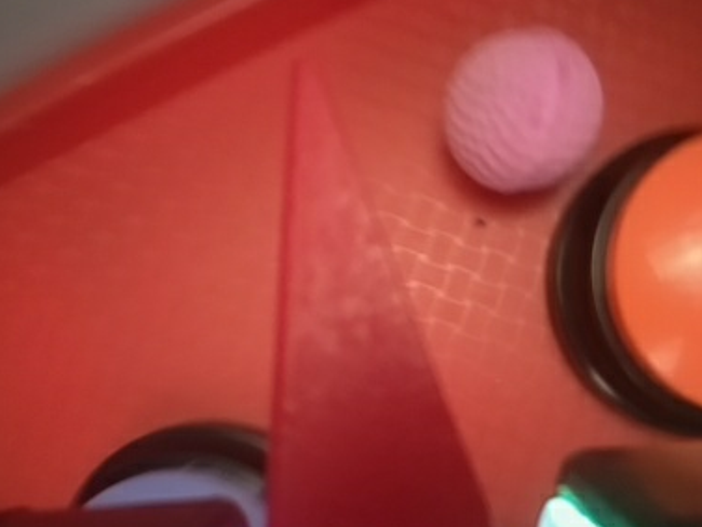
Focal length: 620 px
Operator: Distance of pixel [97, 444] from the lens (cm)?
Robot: about 19.0 centimetres
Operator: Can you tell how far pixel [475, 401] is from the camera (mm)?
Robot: about 178 millimetres
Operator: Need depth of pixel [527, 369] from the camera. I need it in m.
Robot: about 0.179 metres
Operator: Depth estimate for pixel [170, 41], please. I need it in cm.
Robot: about 19.5 centimetres
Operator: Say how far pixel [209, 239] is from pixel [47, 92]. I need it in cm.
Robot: about 6.7 centimetres
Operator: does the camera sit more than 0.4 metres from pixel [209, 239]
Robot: no
